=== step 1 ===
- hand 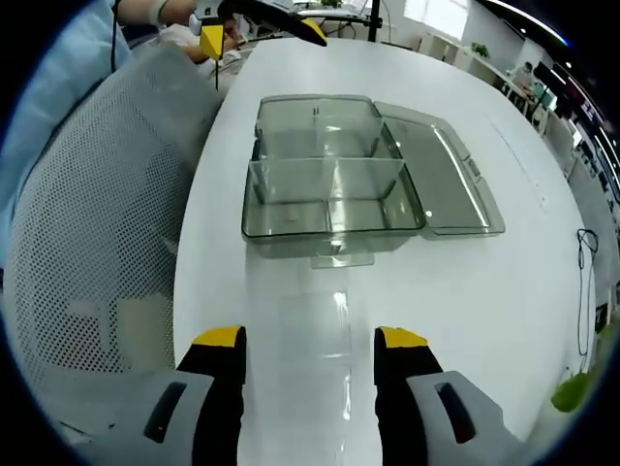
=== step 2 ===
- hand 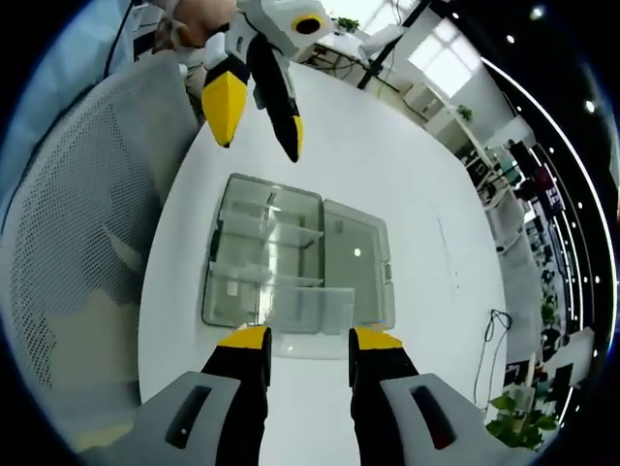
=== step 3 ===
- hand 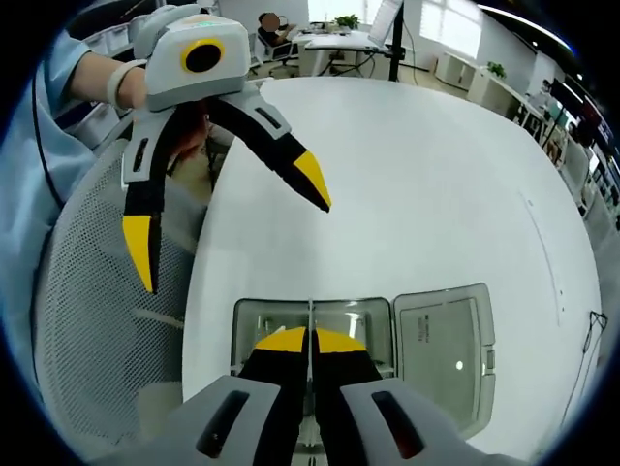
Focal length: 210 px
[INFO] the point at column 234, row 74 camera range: 3.8 inches
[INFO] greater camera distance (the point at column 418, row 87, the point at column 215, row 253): the point at column 418, row 87
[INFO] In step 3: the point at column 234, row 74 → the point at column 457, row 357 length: 11.0 inches
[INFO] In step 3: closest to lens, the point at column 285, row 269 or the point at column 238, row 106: the point at column 238, row 106
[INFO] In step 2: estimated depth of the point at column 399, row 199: 16.0 inches
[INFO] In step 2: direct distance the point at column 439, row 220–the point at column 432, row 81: 192.2 inches
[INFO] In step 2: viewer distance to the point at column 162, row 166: 8.8 inches
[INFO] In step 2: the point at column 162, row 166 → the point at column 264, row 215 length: 6.7 inches
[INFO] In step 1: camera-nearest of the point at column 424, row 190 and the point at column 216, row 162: the point at column 424, row 190
